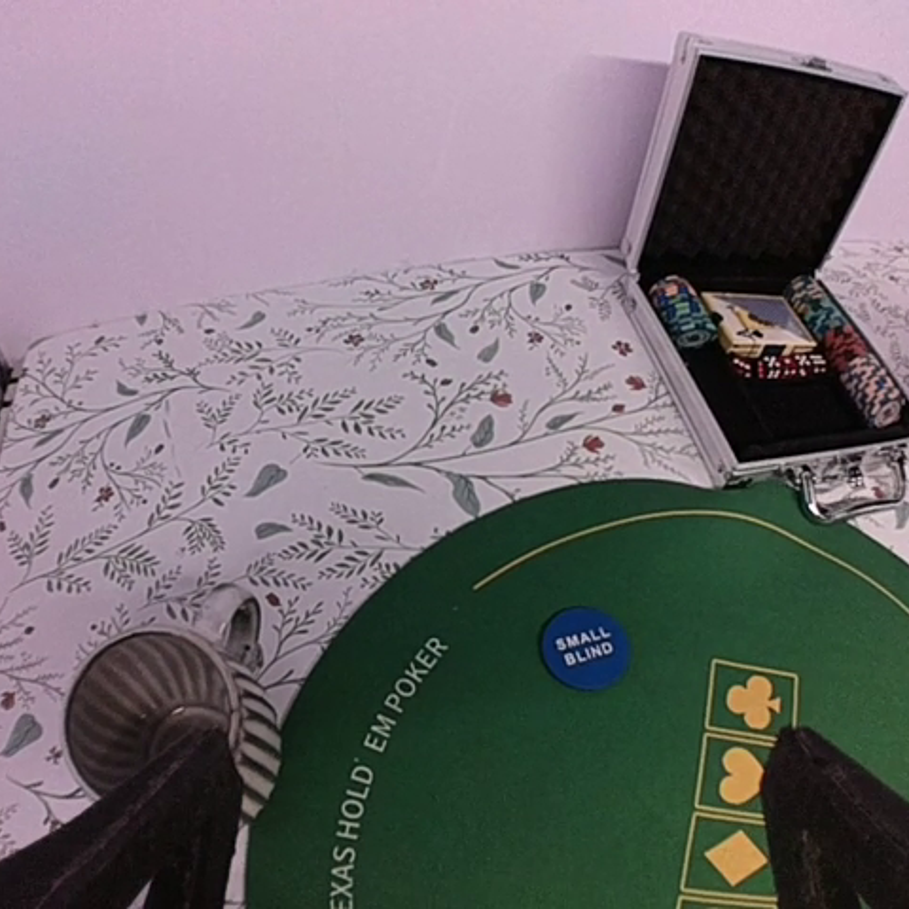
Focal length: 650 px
How far in front of the tool tip does the blue disc near (588, 648) sit along the tool axis, ignoring sideways offset? Tell me briefly.
=> 0.197 m along the approach axis.
side-to-side offset of the blue disc near (588, 648) from fingertips
Tell me briefly.
=> Looks like 0.047 m right.
